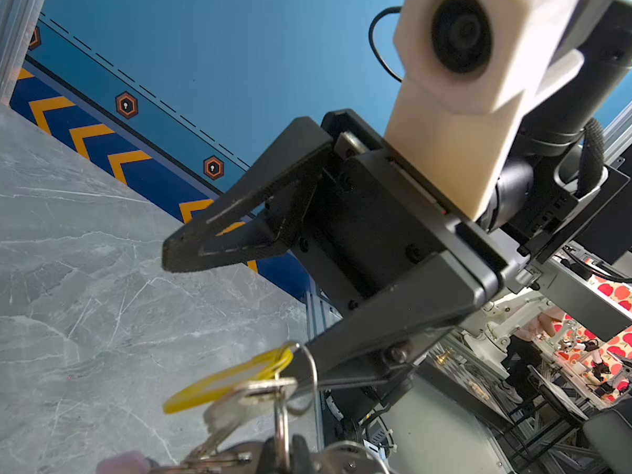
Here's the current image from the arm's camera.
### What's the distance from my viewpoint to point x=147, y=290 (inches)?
Around 18.4 in.

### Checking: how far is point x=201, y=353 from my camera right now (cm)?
Its depth is about 44.5 cm.

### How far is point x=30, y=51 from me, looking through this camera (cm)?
Point x=30, y=51 sits about 62.3 cm away.

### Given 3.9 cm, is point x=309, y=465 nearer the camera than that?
Nope.

